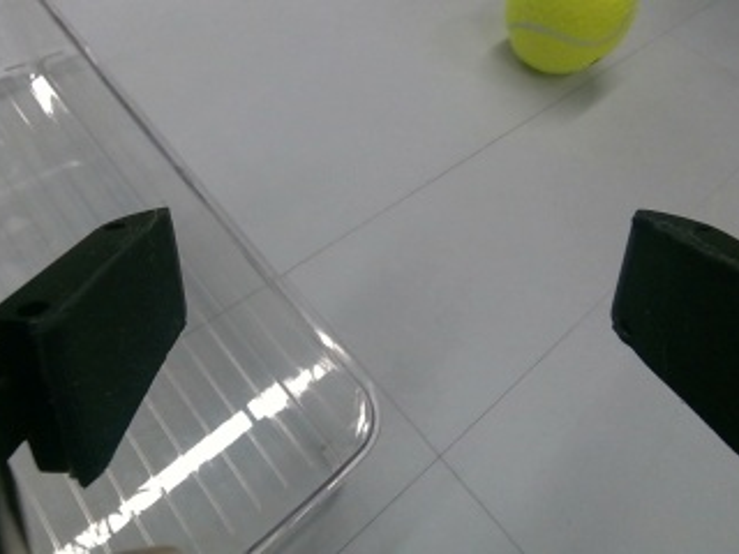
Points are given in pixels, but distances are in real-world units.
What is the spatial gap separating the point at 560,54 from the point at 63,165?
0.25 metres

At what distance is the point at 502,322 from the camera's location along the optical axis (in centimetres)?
20.2

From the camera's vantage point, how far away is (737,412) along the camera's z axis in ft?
0.23

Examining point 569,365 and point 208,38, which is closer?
point 569,365

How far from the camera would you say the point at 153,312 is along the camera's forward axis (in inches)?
3.41

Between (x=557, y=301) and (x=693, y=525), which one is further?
(x=557, y=301)

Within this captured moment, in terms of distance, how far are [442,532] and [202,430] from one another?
0.09 m

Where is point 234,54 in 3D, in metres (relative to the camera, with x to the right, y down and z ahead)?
(-0.072, -0.119, 0.267)

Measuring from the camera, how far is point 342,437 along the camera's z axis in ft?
0.56

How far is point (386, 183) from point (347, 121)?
0.143 feet

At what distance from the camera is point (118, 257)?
76 millimetres

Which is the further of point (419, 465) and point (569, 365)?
point (569, 365)

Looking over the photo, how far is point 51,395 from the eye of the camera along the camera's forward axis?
0.06 metres

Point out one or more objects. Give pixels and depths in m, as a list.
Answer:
- ball (573, 31): 0.249 m

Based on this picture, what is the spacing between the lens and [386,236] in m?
0.22

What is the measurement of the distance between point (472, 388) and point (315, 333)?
0.204ft

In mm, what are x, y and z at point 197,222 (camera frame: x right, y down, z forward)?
(-72, -23, 209)

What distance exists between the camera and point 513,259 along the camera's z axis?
0.22 m
